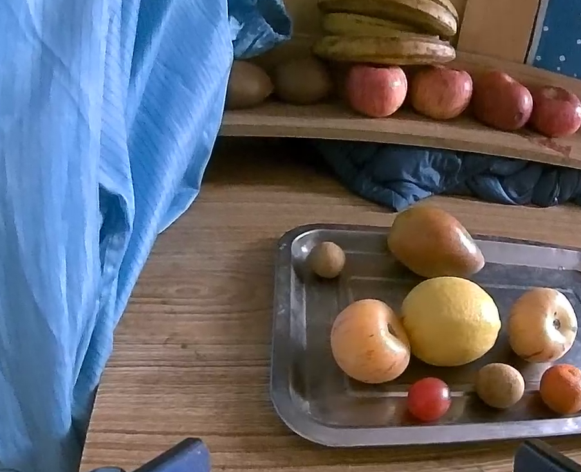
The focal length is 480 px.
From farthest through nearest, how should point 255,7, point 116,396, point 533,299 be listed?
point 255,7, point 533,299, point 116,396

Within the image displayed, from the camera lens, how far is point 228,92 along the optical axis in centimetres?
44.1

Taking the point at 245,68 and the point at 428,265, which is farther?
the point at 245,68

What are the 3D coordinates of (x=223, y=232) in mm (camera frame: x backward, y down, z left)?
(-397, -4, 56)

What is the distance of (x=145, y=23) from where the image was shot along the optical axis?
0.952 ft

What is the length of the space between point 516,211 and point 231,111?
0.307m

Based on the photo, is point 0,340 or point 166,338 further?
point 166,338

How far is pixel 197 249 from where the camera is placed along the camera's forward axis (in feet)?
1.227

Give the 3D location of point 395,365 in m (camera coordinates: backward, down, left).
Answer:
(-0.248, 0.070, -0.057)

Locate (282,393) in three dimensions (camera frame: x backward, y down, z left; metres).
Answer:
(-0.242, 0.082, 0.005)

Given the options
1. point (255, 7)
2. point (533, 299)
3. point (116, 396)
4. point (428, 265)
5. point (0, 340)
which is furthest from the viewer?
point (255, 7)

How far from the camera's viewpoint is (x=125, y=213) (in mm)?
268

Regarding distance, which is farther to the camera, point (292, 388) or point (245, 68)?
point (245, 68)

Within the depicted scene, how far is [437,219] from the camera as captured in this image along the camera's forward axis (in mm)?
334

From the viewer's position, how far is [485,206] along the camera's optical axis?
1.534 feet

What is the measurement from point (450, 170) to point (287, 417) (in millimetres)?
323

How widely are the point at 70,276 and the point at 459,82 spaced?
1.295 ft

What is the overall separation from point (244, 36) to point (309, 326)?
290 mm

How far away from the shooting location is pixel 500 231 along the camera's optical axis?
16.86 inches

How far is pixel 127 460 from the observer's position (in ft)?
0.709

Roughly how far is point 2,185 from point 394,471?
0.249 m

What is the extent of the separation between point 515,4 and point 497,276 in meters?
0.336

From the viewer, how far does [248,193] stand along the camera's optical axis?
17.88 inches
